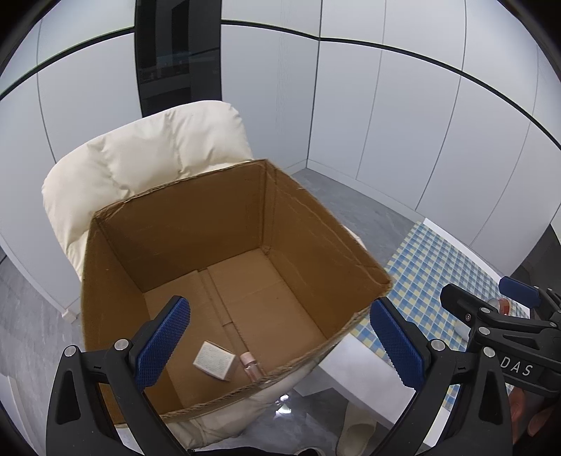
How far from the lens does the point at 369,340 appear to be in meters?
0.299

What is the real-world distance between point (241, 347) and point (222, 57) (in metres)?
1.010

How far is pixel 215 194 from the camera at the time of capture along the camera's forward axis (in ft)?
1.062

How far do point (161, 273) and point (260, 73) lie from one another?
100.4 centimetres

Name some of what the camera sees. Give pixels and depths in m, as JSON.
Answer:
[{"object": "white wall panels", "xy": [403, 105], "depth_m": 0.884}, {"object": "cardboard box", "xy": [217, 224], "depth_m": 0.365}, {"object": "grey floor", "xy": [283, 403], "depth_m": 0.549}]

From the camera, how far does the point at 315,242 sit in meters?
0.303

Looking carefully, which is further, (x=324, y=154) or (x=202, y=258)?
(x=324, y=154)

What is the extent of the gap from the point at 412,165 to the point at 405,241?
2.850 feet

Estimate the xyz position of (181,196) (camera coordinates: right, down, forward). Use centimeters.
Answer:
(-14.4, -5.9, 29.1)

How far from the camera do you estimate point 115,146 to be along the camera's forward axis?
32.0 cm

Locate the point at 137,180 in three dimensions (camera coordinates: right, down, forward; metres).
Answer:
(-0.299, -0.119, 0.374)

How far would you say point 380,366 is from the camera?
267 millimetres

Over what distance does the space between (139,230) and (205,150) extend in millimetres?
247

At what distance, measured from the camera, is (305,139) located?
142.8 centimetres

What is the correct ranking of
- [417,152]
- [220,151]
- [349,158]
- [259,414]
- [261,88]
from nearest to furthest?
[259,414], [220,151], [261,88], [417,152], [349,158]

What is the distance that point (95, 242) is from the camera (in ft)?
0.674

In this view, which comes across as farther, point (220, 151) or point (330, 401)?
point (330, 401)

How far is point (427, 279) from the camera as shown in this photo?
0.386 meters
